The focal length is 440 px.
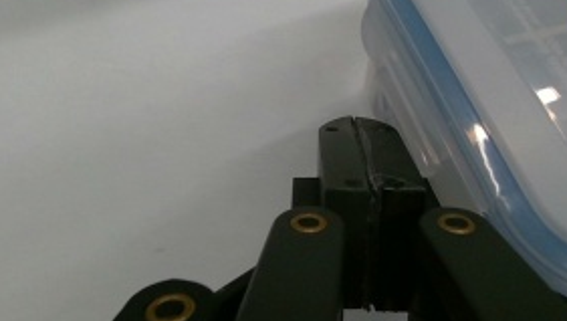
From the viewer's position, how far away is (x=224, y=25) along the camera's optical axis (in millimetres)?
160

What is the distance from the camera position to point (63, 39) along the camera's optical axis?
15.7 centimetres

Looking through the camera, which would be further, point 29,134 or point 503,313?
point 29,134

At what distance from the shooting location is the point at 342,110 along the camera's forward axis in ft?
0.467

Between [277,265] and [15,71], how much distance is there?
0.428ft

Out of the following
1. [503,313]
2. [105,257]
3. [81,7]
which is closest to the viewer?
[503,313]

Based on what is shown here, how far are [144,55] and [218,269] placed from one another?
8.0 centimetres

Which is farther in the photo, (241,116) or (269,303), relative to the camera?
(241,116)

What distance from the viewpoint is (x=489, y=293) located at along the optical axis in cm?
5.7

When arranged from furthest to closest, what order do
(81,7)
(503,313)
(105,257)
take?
1. (81,7)
2. (105,257)
3. (503,313)

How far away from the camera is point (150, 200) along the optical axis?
0.128 meters

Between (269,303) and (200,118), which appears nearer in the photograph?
(269,303)

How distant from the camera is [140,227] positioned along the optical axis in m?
0.124

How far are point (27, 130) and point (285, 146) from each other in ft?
0.260

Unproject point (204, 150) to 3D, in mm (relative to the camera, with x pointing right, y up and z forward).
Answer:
(-24, 3, 135)

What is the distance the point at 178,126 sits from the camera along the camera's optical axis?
0.139m

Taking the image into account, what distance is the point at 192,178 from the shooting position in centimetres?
13.1

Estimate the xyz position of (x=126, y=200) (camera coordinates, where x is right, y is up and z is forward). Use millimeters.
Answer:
(-44, -11, 128)

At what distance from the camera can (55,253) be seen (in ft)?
0.397

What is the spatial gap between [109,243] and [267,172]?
0.047m

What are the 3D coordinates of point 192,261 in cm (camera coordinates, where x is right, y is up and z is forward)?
(-2.4, -2.7, 11.9)

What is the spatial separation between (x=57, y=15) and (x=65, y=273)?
0.317 feet

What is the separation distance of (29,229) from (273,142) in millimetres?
72
